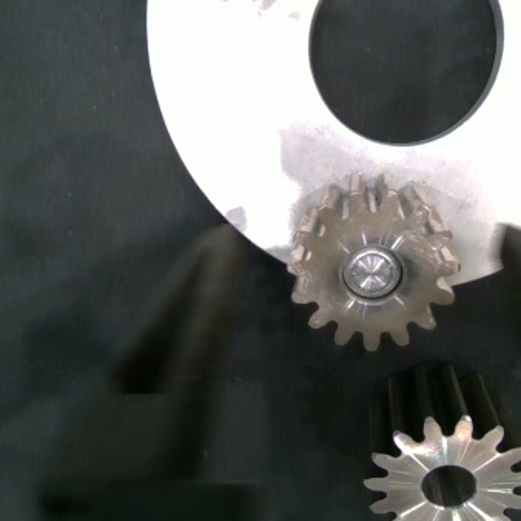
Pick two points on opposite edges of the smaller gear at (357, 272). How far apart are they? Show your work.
Physical size: about 3.5 cm
Edge pixels: (310, 303), (440, 219)
Size in pixels = sqrt((440 - 310)^2 + (303 - 219)^2) = 155 px
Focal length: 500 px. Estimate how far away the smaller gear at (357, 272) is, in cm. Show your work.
Depth = focal length * physical size / size in pixels = 500 * 3.5 / 155 = 11.3 cm
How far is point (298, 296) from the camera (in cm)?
11.8
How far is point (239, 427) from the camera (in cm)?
18.3
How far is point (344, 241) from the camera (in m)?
0.113
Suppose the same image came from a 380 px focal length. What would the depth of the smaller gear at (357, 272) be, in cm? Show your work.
Depth = focal length * physical size / size in pixels = 380 * 3.5 / 155 = 8.6 cm
